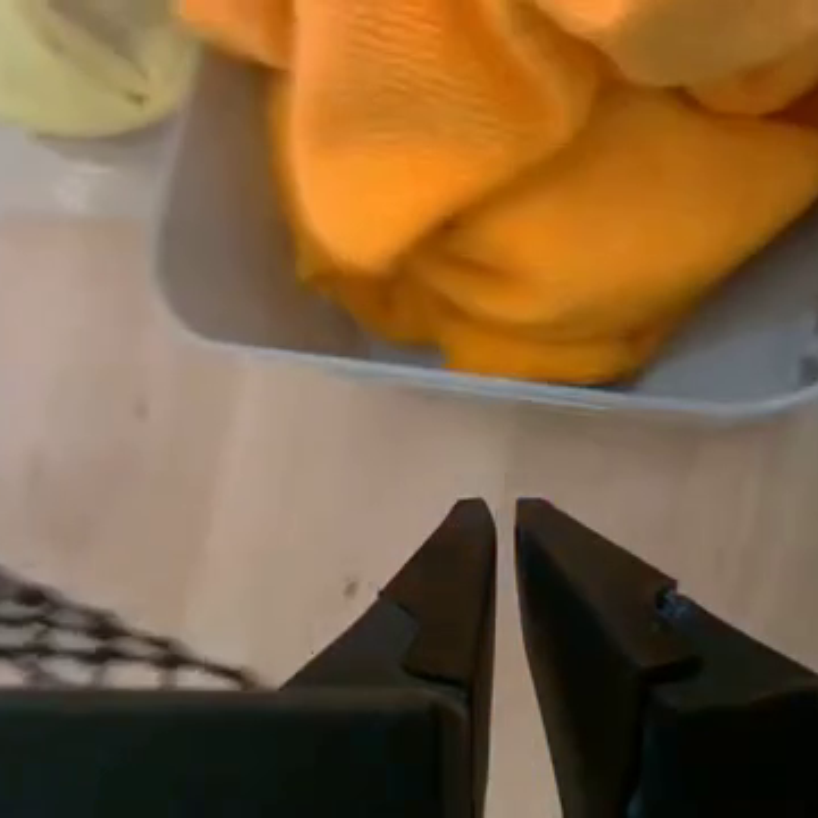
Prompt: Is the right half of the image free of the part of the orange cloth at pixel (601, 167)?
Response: no

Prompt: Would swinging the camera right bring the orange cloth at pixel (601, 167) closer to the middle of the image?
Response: yes

